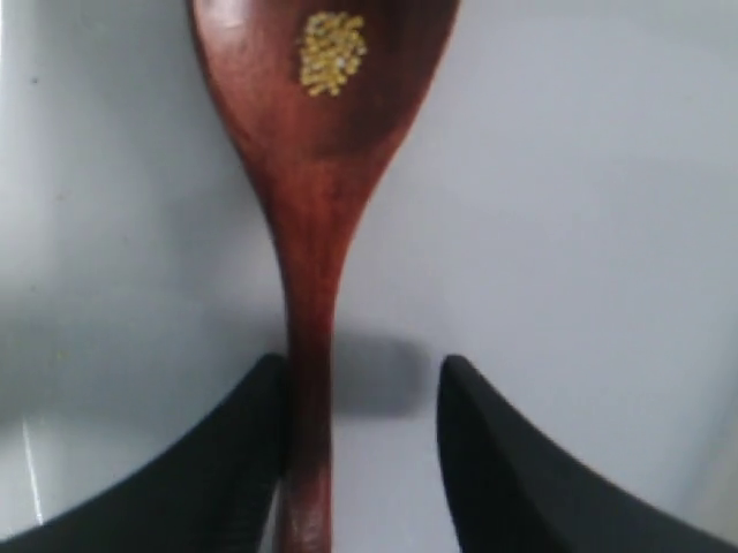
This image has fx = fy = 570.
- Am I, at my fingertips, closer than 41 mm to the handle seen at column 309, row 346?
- yes
